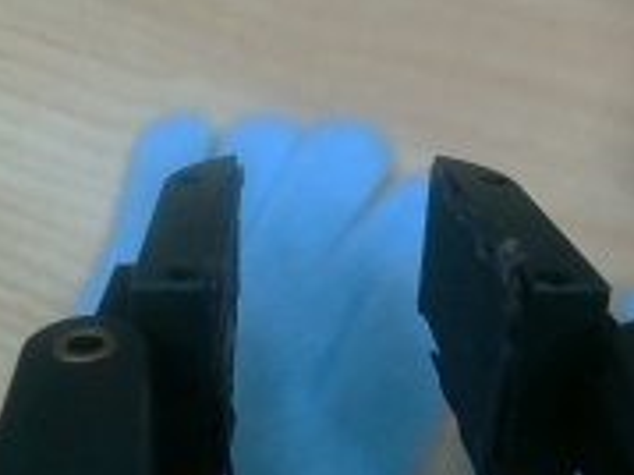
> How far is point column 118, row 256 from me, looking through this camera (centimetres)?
16.0 cm or so.
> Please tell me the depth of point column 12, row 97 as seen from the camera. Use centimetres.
Close to 18.9 cm.
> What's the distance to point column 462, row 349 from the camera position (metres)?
Approximately 0.089 m.
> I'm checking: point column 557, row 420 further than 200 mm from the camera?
no
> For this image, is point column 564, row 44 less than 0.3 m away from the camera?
yes
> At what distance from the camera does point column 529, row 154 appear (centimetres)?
That's 17.8 cm.
